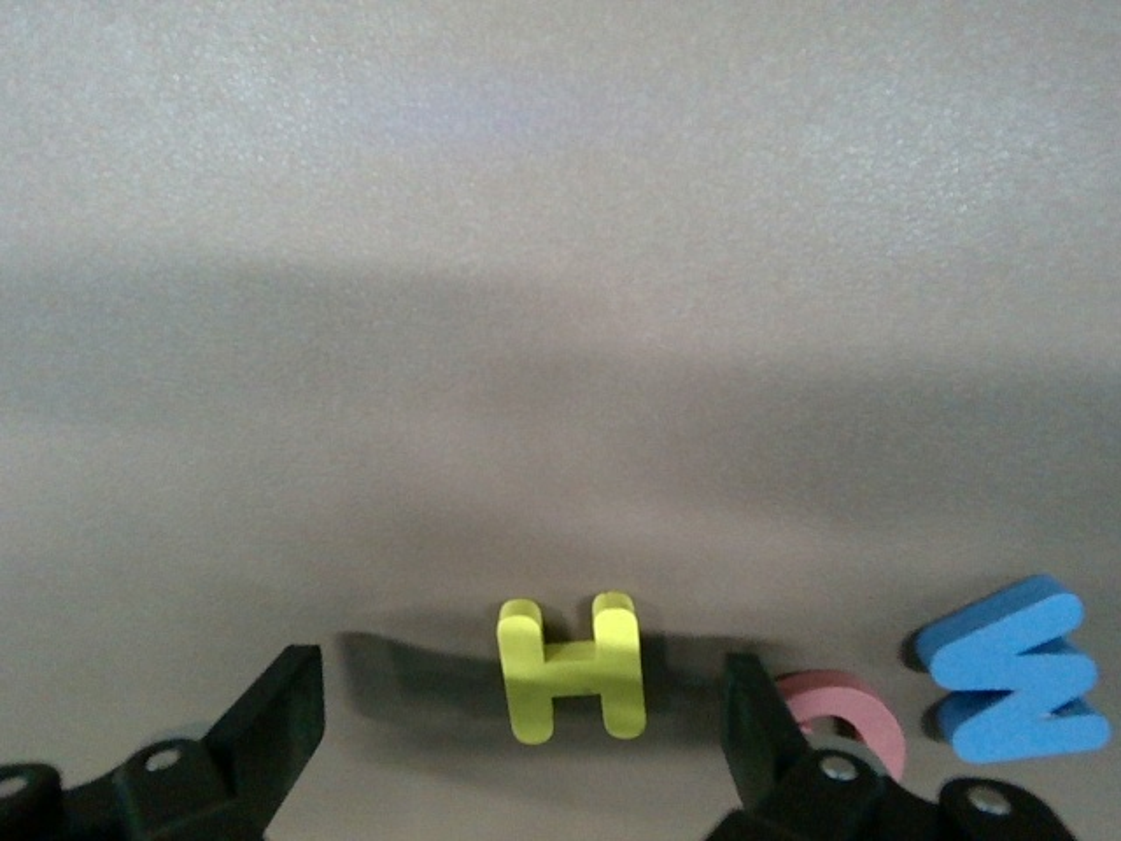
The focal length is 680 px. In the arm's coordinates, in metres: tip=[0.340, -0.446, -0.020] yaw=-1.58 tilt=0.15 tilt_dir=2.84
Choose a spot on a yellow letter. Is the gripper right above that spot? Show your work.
Yellow letter: pixel (601, 666)
Where the gripper would land: (523, 684)
Error right in the image ≈ 0.019 m
Error up in the image ≈ 0.016 m
Image right, in the arm's axes = (cos(yaw), sin(yaw)) = (cos(-1.58), sin(-1.58)) = (-0.009, -1.000)
Image up, in the arm's axes = (-sin(yaw), cos(yaw)) = (1.000, -0.009)
Move = error right · image right + error up · image up = 0.019 · (-0.009, -1.000) + 0.016 · (1.000, -0.009) = (0.016, -0.019) m
Target = tip + move = (0.340, -0.446) + (0.016, -0.019) = (0.356, -0.465) m
Distance to move = √(0.016² + (-0.019)²) = 0.025 m
Lined up (within 0.02 m)? 0.025 ≥ 0.02, so no
